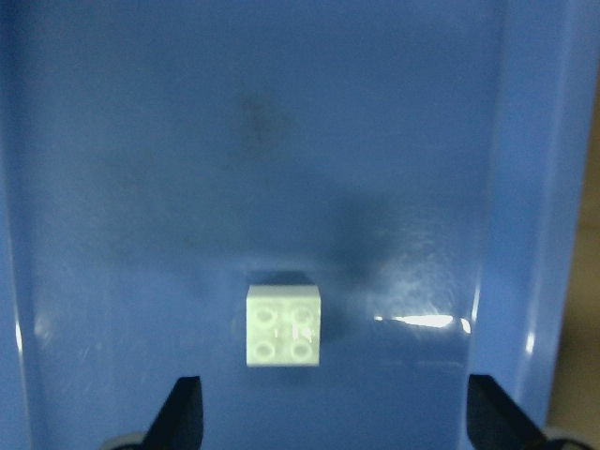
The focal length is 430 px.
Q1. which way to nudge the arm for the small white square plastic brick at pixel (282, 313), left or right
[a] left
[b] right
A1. [a]

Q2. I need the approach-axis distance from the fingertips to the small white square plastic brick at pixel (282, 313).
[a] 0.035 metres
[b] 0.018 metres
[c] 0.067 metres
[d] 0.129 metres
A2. [a]

